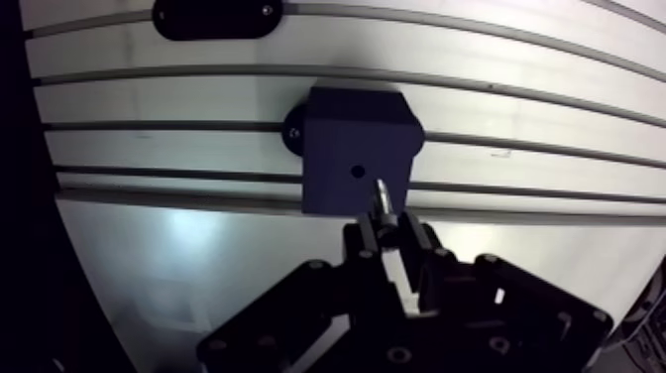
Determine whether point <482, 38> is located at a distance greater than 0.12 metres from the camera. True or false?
True.
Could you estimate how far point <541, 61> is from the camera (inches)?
Around 10.7 inches.
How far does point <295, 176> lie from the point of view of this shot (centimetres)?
Around 34.8 centimetres.
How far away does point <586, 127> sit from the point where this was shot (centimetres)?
Around 29.9 centimetres.
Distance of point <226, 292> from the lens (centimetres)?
Around 41.4 centimetres.
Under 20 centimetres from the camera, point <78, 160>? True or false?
False.
